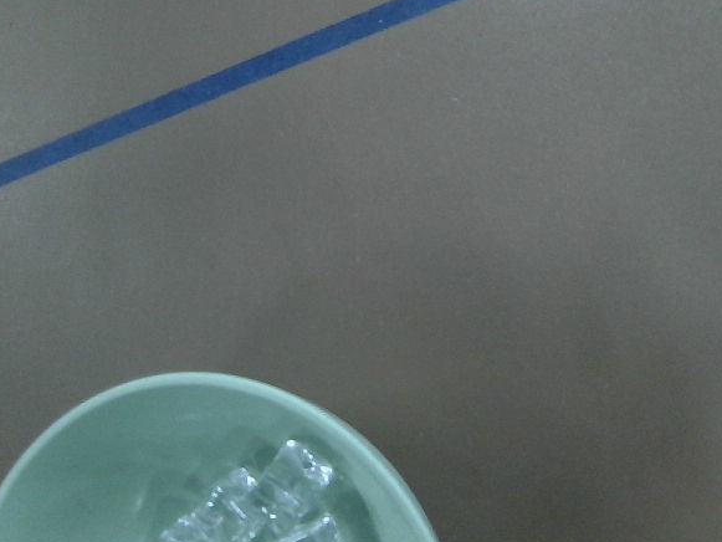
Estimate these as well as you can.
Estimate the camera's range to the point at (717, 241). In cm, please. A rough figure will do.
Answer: 17 centimeters.
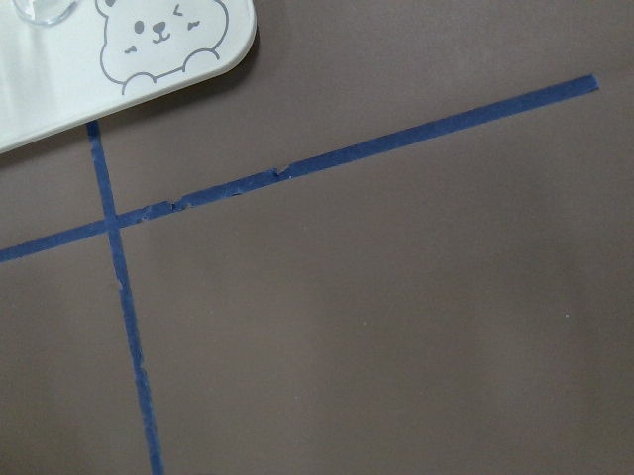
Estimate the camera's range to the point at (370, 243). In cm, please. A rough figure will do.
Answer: 29 centimeters.
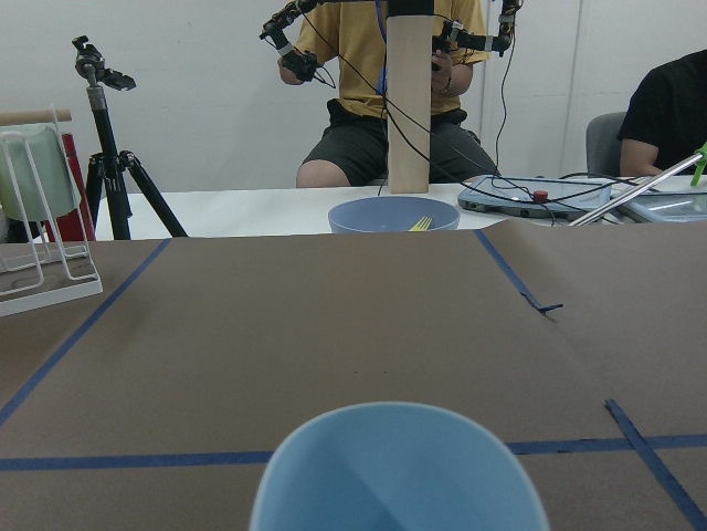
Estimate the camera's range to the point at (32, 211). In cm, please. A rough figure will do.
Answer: 51 centimeters.
